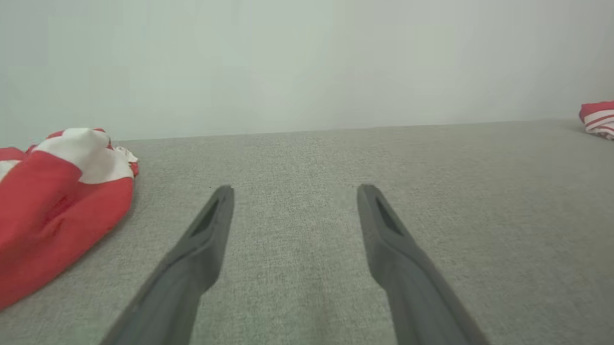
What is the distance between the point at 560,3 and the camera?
0.495m

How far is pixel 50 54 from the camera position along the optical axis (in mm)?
400

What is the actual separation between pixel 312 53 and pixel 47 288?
0.419 metres

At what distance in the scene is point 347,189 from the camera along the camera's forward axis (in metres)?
0.233

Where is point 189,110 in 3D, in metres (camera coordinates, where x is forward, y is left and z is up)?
(0.468, 0.179, 0.095)

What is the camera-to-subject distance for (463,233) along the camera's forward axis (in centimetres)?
19.4

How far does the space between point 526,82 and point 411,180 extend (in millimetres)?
459

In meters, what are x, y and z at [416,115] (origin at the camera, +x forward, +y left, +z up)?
(0.542, -0.188, 0.097)

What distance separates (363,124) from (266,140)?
0.832ft

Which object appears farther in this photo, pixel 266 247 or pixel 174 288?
pixel 266 247

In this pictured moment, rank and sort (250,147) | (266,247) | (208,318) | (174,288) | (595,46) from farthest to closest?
(595,46) > (250,147) > (266,247) > (208,318) > (174,288)

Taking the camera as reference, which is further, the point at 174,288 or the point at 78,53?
the point at 78,53

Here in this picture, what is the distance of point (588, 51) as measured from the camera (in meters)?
0.543

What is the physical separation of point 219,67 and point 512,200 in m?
0.395

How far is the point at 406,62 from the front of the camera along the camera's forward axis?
0.496m

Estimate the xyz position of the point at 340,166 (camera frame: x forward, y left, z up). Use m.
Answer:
(0.264, -0.029, 0.005)

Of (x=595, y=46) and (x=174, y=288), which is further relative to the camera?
(x=595, y=46)

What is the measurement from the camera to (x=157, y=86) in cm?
44.5

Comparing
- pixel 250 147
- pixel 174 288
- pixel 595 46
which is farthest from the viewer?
pixel 595 46

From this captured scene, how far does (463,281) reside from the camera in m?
0.162

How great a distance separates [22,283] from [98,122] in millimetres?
380

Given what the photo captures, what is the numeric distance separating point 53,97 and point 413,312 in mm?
546

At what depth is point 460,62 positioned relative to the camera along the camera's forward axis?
20.14 inches
